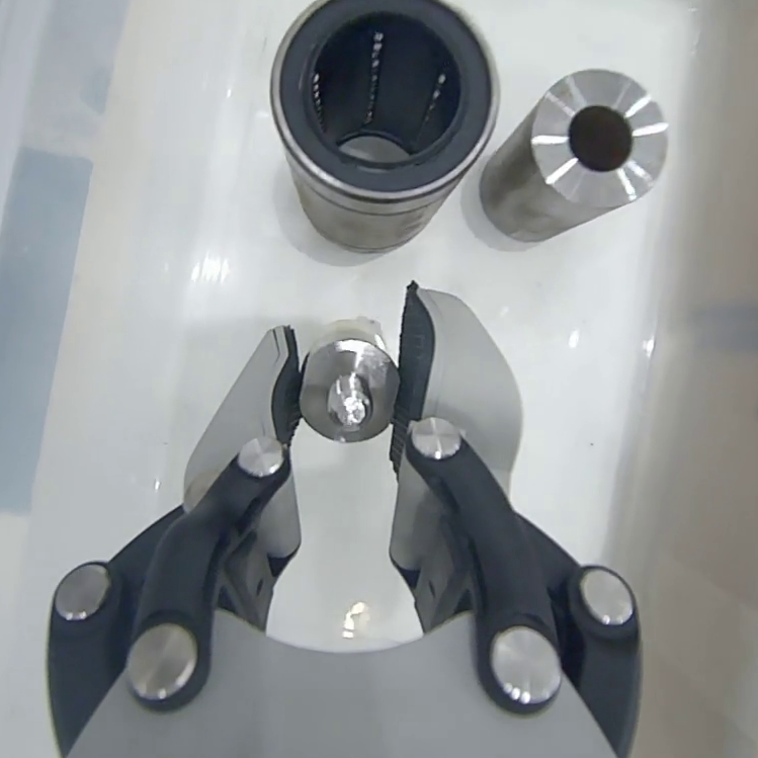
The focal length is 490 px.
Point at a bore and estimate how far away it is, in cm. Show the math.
Position in the image: (603, 139)
Edge pixels: (568, 138), (634, 138)
Apparent span = 634 − 568 = 66 px
Real span ≈ 1.7 cm
Distance = focal length × real span ÷ apparent span = 490 × 1.7 ÷ 66 = 12.6 cm
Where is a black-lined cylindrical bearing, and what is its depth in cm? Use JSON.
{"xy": [383, 120], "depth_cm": 15.5}
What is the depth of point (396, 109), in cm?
14.5
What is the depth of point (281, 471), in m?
0.085
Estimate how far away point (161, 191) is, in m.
0.171
